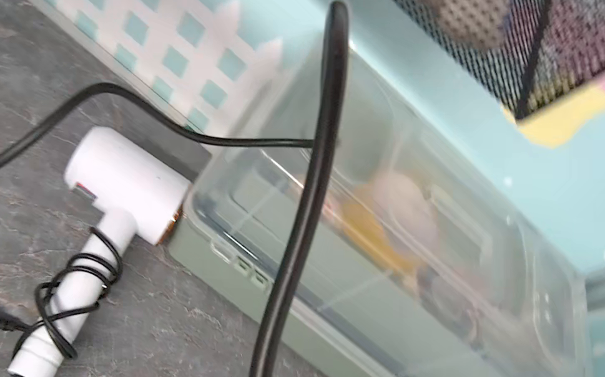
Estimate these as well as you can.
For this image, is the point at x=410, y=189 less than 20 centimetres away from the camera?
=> no
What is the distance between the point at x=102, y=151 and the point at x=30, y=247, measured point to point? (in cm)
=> 11.1 centimetres
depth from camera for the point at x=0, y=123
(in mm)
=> 404 millimetres
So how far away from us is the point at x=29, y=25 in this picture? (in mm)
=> 478 millimetres
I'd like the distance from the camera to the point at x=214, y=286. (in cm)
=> 45.0 centimetres
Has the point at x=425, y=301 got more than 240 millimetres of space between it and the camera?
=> yes
